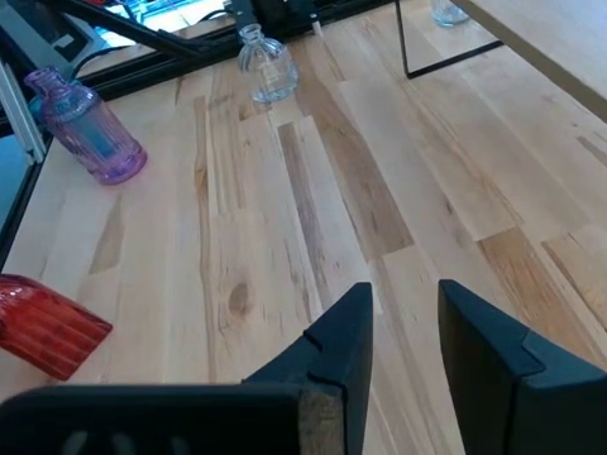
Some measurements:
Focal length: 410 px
Going by the picture alone, is the red vase located at (28, 320) up or down from the purple vase located at (79, 119)? One word.
Down.
Is the width of the purple vase located at (79, 119) larger than 4 centimeters? Reply YES or NO.
YES.
